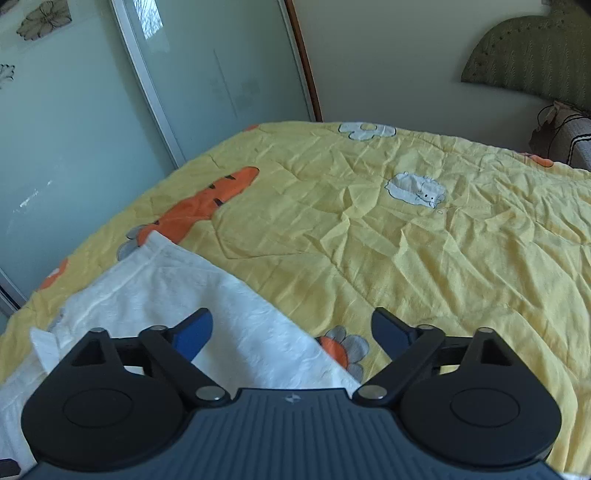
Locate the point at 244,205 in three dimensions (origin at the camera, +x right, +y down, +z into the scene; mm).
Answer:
(-59, -52, 337)

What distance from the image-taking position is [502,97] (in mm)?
687

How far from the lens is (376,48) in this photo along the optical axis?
897 mm

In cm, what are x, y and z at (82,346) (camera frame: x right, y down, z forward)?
(-6.4, 3.0, 6.2)

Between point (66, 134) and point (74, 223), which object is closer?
point (66, 134)

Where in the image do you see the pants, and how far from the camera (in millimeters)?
(246,326), 184 millimeters

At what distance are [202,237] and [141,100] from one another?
0.700 meters

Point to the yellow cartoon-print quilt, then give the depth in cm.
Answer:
(424, 258), 21.1 cm

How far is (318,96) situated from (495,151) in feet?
3.717

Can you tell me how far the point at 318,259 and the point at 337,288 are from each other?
0.127ft

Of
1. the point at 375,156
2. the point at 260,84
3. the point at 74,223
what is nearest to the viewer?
the point at 375,156

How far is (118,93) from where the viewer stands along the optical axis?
2.048 feet

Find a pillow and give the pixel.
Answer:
(569, 144)

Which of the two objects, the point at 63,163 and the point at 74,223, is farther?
the point at 74,223

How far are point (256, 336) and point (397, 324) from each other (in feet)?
0.324

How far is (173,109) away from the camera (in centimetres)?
76.1

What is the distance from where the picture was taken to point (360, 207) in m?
0.283

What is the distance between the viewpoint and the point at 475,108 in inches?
31.37

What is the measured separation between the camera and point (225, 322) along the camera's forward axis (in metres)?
0.192

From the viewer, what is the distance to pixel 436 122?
0.956 m
